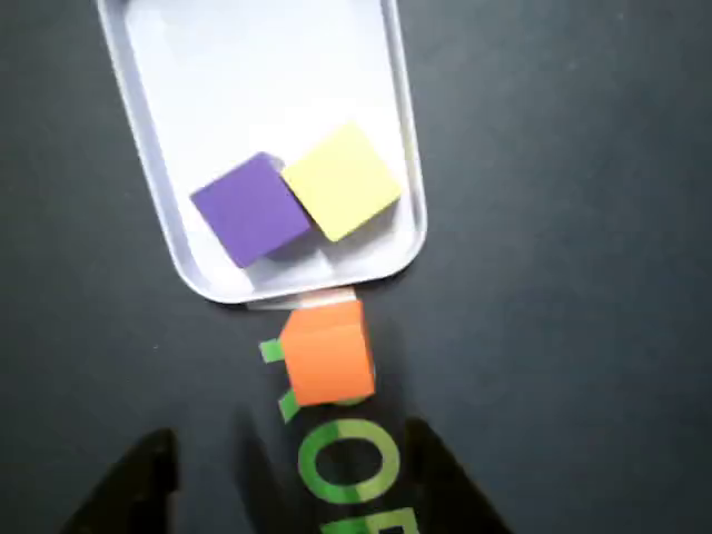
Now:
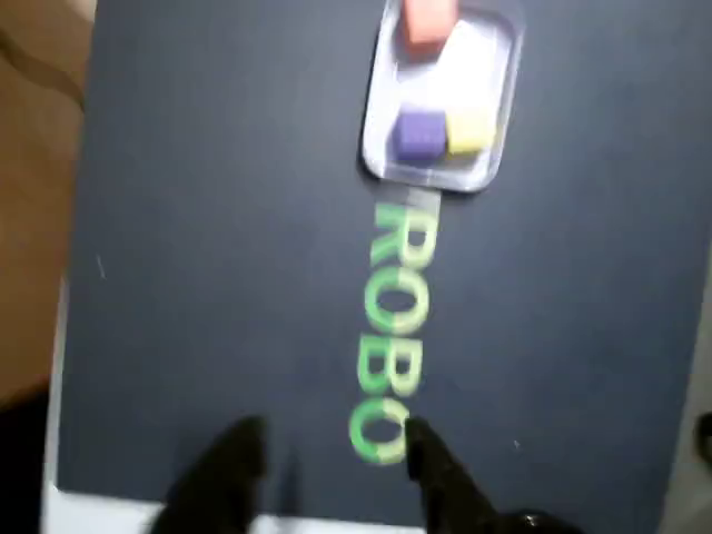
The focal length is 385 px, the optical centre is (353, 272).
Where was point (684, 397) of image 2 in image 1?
out of view
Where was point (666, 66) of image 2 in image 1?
out of view
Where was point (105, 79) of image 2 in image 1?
out of view
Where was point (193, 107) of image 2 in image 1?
out of view
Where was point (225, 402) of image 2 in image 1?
out of view
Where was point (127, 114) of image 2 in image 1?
out of view
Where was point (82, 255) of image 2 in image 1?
out of view
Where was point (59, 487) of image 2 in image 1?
out of view
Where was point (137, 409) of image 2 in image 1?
out of view
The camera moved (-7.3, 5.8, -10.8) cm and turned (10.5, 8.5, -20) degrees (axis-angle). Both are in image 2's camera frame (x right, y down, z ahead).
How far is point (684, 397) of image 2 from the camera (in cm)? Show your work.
Match in image 1: out of view, so can't triangulate
Depth ≈ 32.2 cm
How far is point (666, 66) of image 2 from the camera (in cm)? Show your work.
Match in image 1: out of view, so can't triangulate
Depth ≈ 29.6 cm
